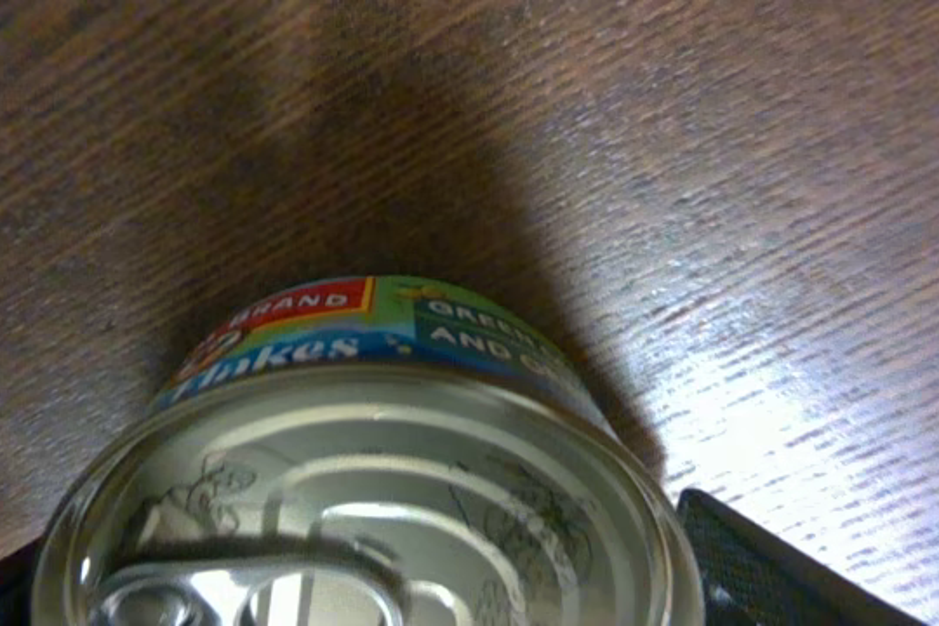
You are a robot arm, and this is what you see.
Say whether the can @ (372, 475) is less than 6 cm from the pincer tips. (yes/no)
yes
